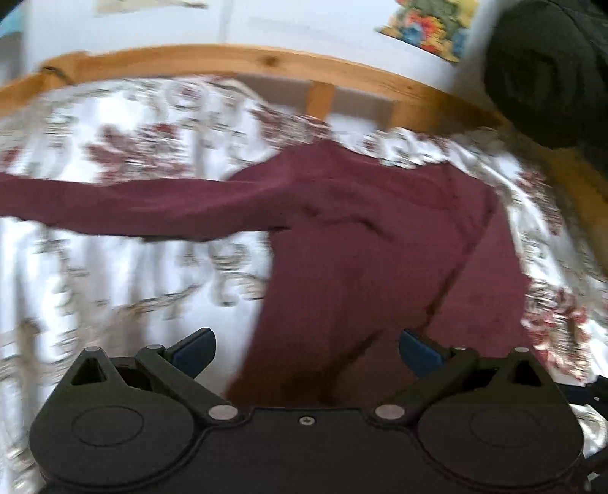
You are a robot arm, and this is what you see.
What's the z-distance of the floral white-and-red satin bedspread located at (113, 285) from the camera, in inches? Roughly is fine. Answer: The floral white-and-red satin bedspread located at (113, 285) sits about 8 inches away.
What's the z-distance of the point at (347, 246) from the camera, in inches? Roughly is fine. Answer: The point at (347, 246) sits about 12 inches away.
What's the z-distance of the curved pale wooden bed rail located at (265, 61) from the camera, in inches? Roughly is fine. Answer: The curved pale wooden bed rail located at (265, 61) sits about 16 inches away.
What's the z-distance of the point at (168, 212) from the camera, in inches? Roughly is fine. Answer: The point at (168, 212) sits about 10 inches away.
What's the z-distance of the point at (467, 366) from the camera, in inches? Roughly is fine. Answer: The point at (467, 366) sits about 3 inches away.
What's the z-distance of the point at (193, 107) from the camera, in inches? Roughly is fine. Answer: The point at (193, 107) sits about 14 inches away.
